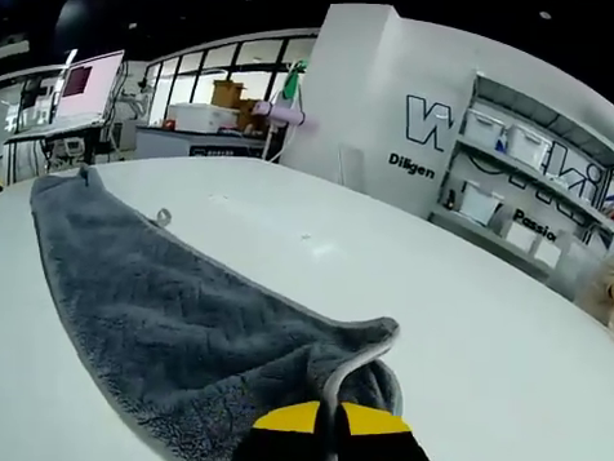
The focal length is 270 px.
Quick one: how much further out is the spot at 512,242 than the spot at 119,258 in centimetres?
137.0 cm

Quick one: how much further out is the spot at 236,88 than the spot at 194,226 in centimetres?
220.4 cm

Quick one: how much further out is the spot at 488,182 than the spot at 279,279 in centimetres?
177.2 cm

